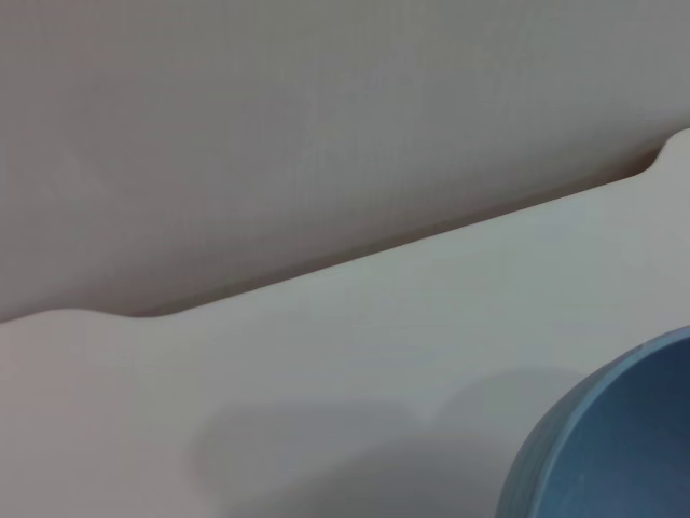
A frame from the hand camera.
[request] Is point (576, 81) nearer the camera than point (325, 395) is? Reply YES or NO.
[reply] NO
